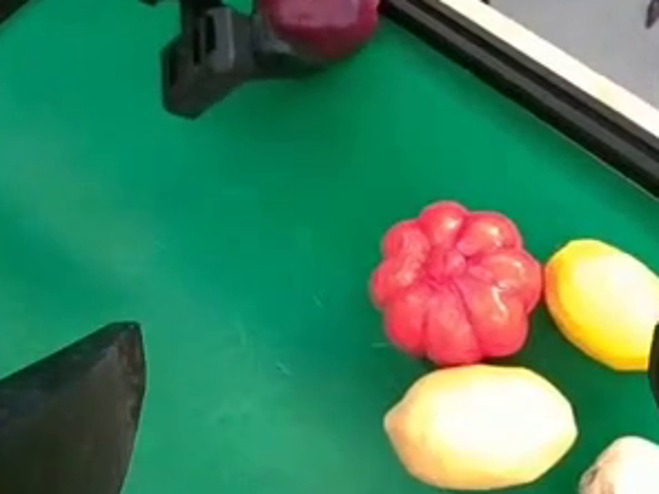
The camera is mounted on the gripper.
**If the arms must not cross, with one working from the image's left and the other from its right, which object goes to the right arm, the pale yellow potato or the yellow lemon? Format: JSON**
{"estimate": "the yellow lemon"}

**After rotating the frame by 180°, which direction from the yellow lemon, right or left, would you look to find the ribbed red tomato at x=457, y=285? Format: JSON**
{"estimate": "right"}

**If y grows downward from the top of the photo, does the yellow lemon have a smaller y than the pale yellow potato? Format: JSON**
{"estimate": "yes"}

